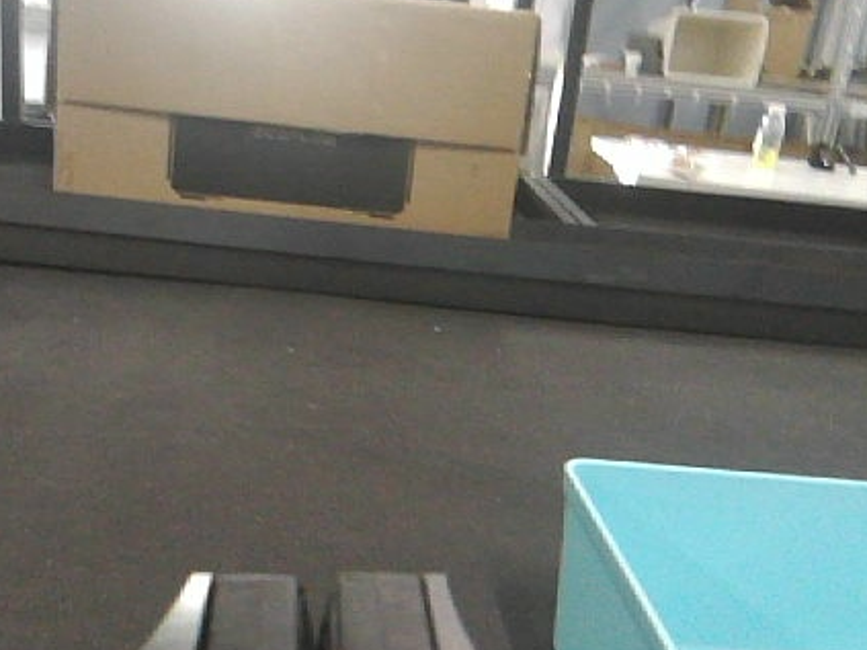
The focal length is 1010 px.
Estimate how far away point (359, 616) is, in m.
0.10
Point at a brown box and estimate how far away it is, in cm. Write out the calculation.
Location: (363, 109)
Edges: (57, 73), (526, 124)
Apparent size = √((526 − 57)² + (124 − 73)²) = 472 px
Real size ≈ 45.9 cm
Depth = focal length × real size ÷ apparent size = 1010 × 45.9 ÷ 472 = 98.2 cm
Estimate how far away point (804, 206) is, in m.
1.97
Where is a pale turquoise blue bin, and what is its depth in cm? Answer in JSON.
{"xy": [767, 632], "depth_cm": 53.3}
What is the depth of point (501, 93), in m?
0.99
